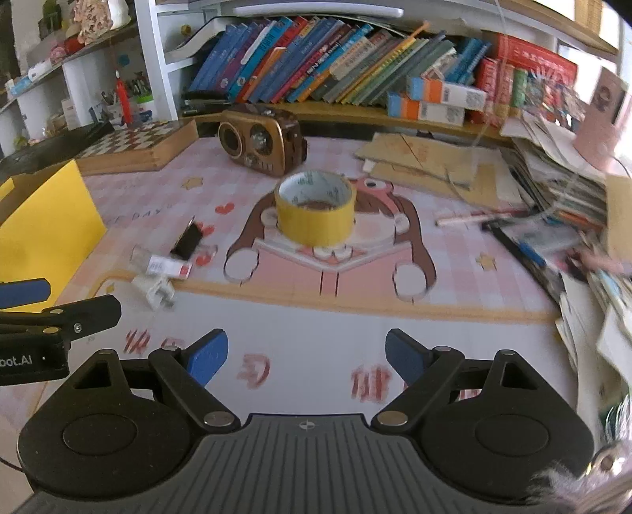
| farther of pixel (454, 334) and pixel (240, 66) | pixel (240, 66) |
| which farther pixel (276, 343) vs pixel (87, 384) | pixel (276, 343) |
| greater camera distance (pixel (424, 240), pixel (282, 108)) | pixel (282, 108) |
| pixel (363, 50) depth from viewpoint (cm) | 44.2 |
